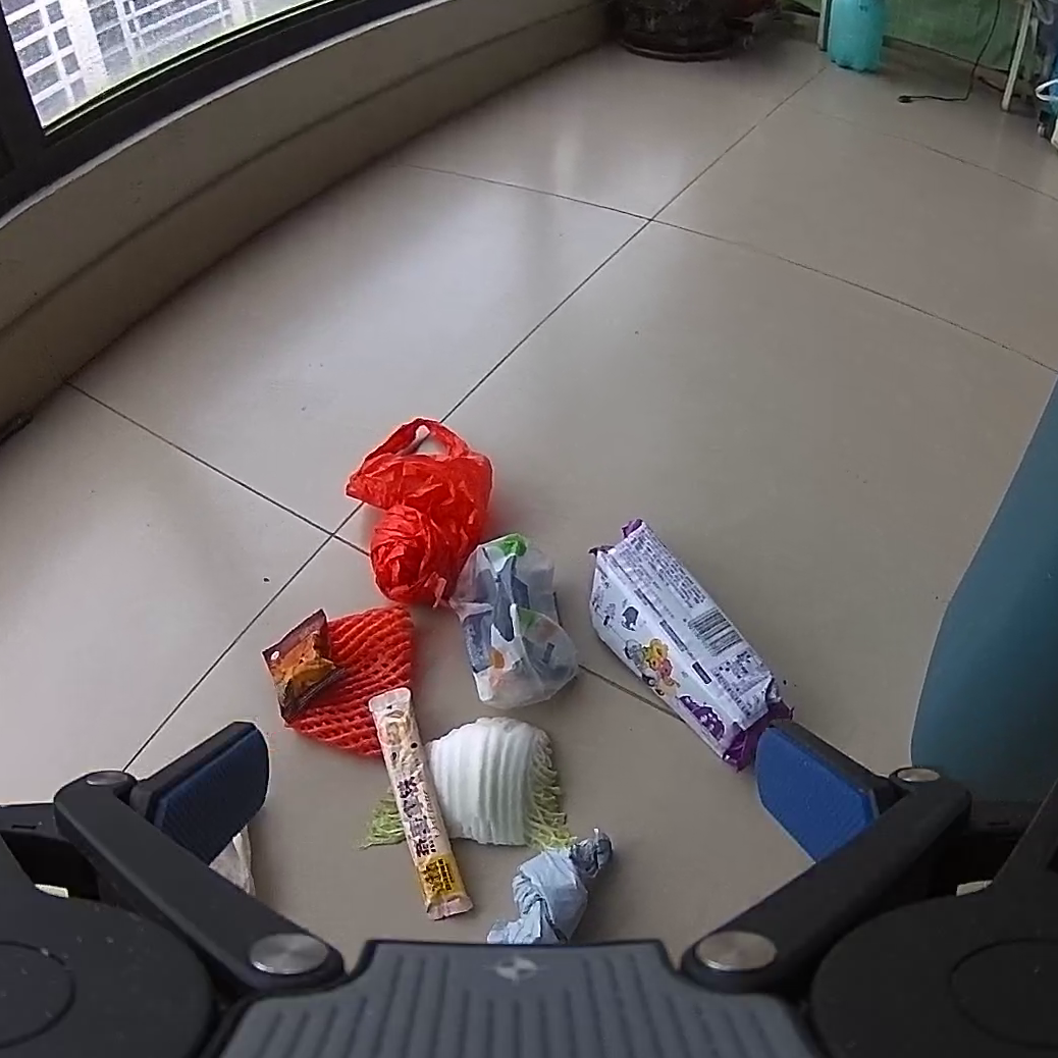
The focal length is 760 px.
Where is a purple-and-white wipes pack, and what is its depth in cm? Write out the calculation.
Pixel: (680, 643)
Edge pixels: (643, 681), (721, 610)
Apparent span = sqrt((721 - 643)^2 + (681 - 610)^2) = 105 px
Real span ≈ 7.0 cm
Depth = focal length * real span / apparent span = 760 * 7.0 / 105 = 50.7 cm
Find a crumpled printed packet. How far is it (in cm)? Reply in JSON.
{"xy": [517, 628], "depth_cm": 49.1}
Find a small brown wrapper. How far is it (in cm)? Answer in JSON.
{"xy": [305, 666], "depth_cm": 50.0}
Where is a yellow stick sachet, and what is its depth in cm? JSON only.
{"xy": [417, 801], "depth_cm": 46.0}
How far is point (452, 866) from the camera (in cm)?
43.6
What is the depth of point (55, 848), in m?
0.08
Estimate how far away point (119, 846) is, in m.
0.07
